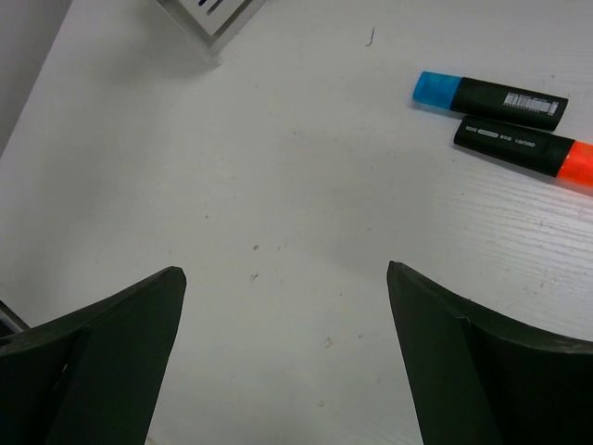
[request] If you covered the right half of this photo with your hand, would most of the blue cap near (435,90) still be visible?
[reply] no
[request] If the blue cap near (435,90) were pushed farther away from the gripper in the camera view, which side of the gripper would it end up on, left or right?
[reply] right
